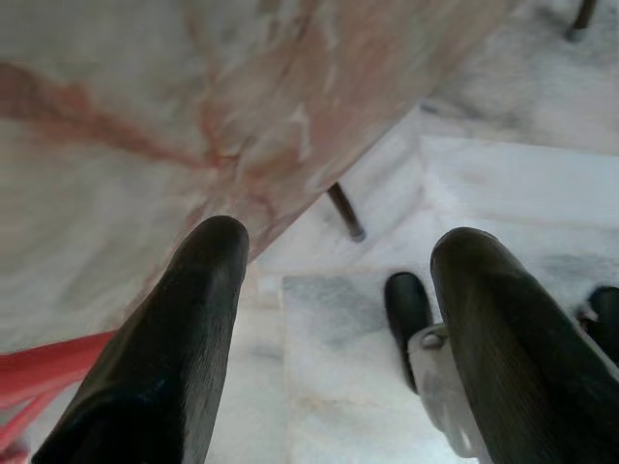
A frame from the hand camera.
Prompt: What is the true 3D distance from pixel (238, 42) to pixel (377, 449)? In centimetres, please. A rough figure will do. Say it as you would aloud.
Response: Sixty-four centimetres.

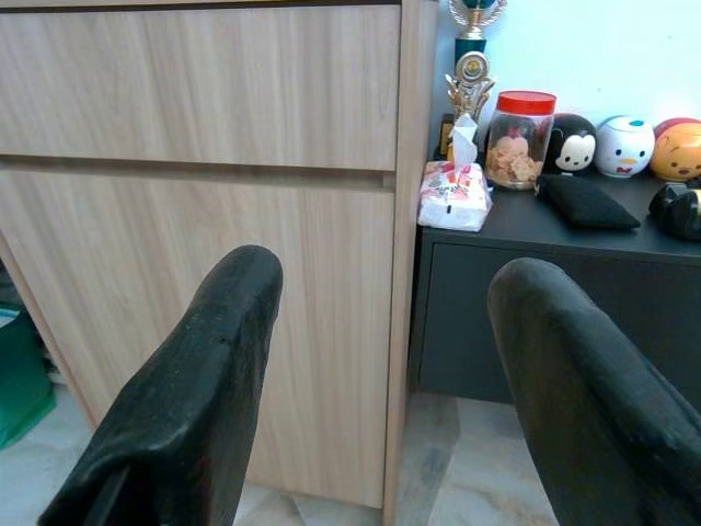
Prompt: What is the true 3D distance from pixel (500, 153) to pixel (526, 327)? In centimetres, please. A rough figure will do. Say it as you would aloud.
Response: Seventy-six centimetres.

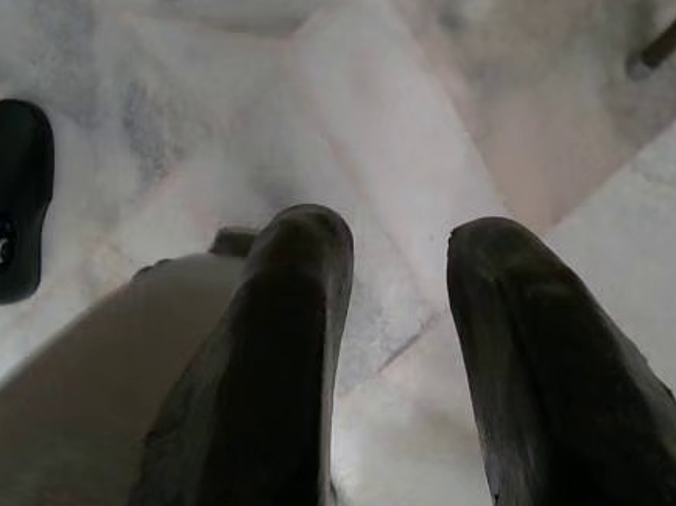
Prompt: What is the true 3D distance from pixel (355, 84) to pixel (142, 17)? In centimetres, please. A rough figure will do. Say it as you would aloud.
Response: Twenty-one centimetres.

